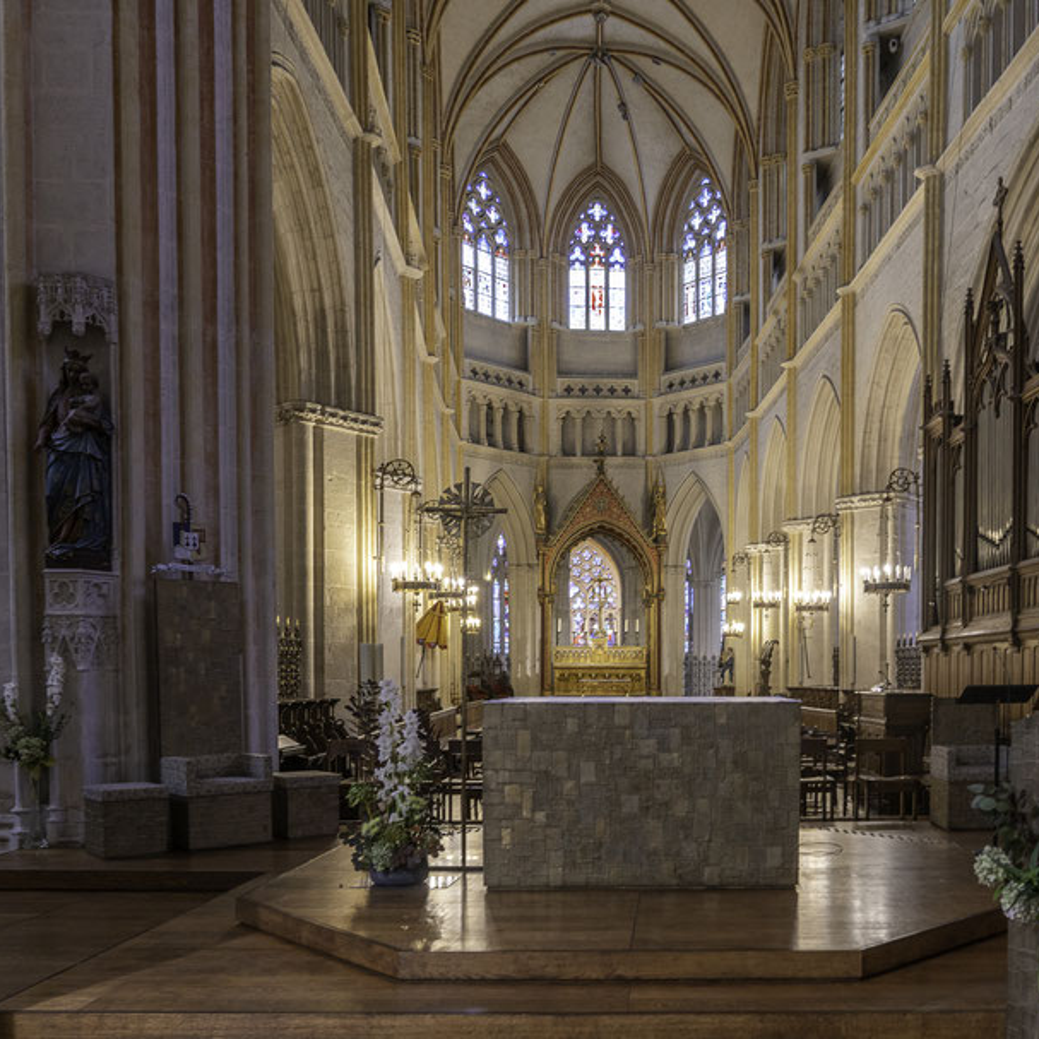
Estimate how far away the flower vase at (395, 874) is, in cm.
615.0
